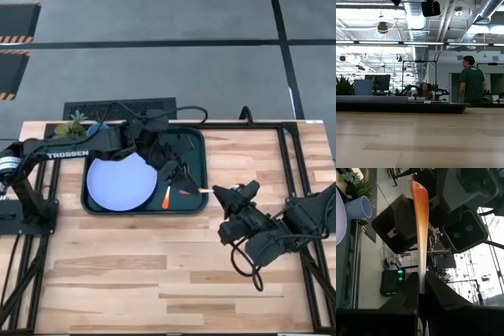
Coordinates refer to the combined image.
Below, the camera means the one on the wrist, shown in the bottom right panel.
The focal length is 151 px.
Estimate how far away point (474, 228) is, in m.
0.197
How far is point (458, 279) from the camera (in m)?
3.797
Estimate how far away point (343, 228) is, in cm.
55.0
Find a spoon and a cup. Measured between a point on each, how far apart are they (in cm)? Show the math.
Spoon: pixel (419, 212), depth ≈ 10.9 cm
Cup: pixel (359, 206), depth ≈ 59.7 cm
Gap in the image plane ≈ 24.4 cm
Depth gap = 59.7 - 10.9 = 48.8 cm
Total distance = sqrt(gap in the image plane^2 + depth gap^2) = sqrt(24.4^2 + 48.8^2) = 54.6 cm
